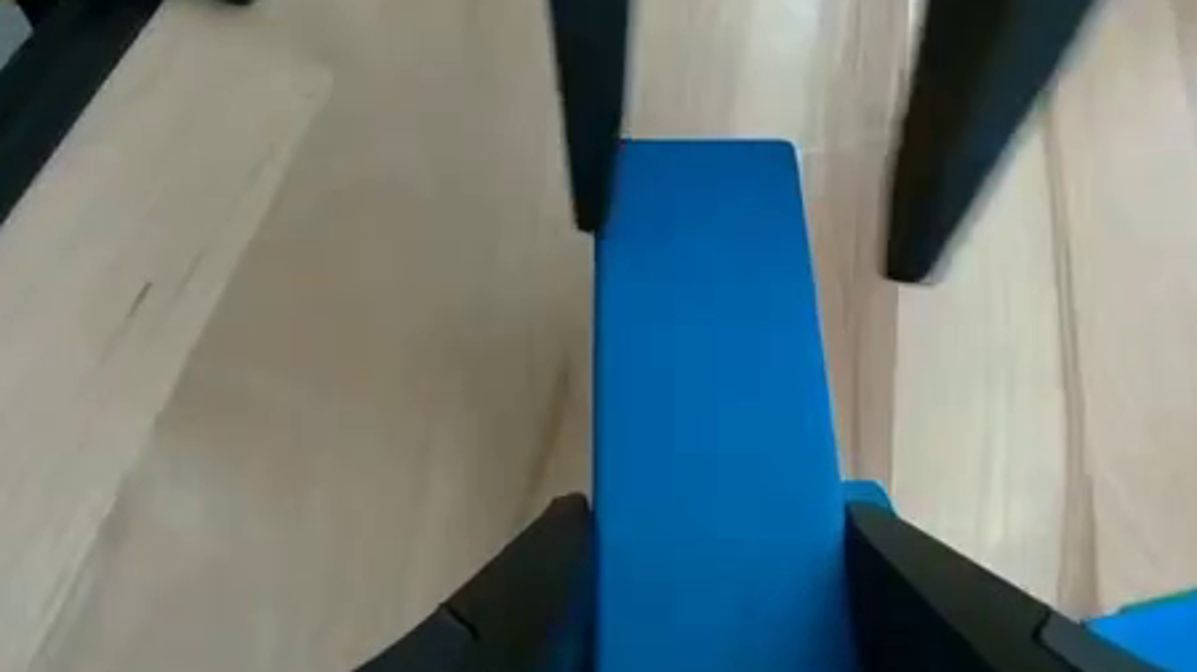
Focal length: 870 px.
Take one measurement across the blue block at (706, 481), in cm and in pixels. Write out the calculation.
Physical size ~ 2.8 cm
Edges: (595, 481), (838, 481)
Apparent size = 838 - 595 = 243 px
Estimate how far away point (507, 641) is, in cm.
6.9
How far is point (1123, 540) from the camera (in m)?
0.185
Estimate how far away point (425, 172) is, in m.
0.192
